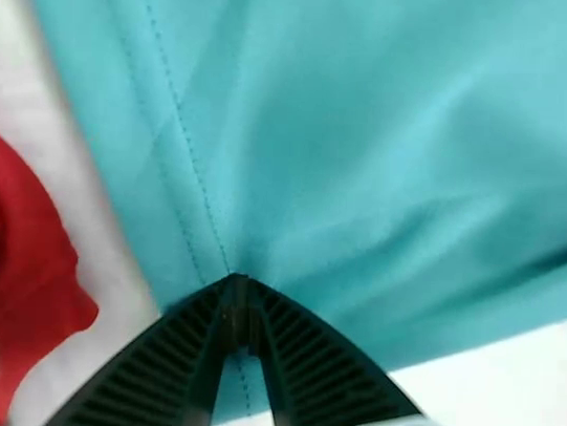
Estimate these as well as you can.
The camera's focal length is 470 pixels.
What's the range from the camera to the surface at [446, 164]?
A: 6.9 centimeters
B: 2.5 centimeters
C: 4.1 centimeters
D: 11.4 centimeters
D
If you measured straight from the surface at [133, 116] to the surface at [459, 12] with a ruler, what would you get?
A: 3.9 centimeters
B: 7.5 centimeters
B
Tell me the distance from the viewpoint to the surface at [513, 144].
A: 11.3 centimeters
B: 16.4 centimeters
A
